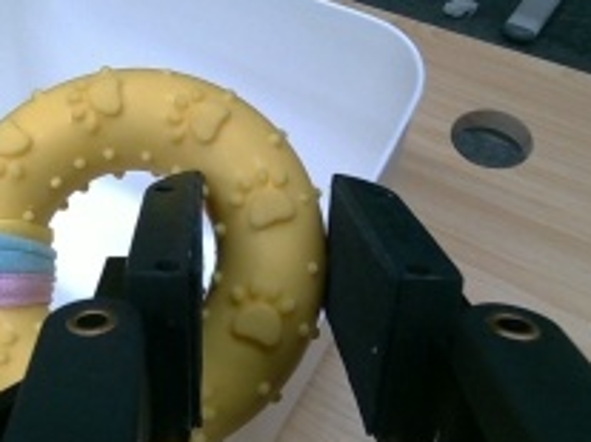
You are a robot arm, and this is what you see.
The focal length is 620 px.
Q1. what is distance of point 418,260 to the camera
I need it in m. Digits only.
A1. 0.080

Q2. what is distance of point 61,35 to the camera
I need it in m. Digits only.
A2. 0.361

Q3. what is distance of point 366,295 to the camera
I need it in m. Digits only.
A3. 0.086

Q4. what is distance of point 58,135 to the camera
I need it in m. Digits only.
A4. 0.101

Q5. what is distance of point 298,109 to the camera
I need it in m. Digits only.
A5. 0.320

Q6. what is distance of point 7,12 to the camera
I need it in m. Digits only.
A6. 0.341

